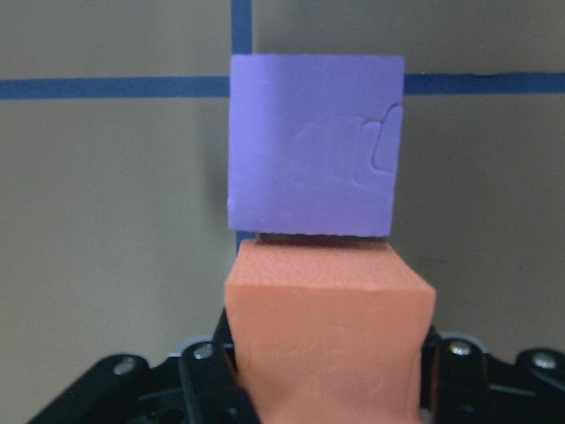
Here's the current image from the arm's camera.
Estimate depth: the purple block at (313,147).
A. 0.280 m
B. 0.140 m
B

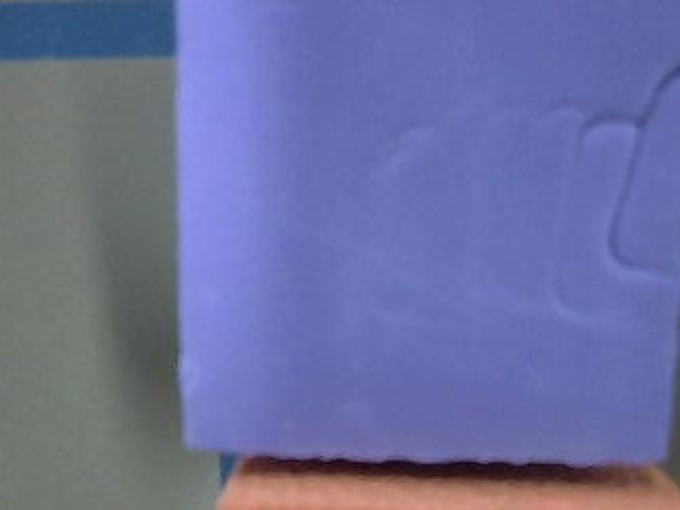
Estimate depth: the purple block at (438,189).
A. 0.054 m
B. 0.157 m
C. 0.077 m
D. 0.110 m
D

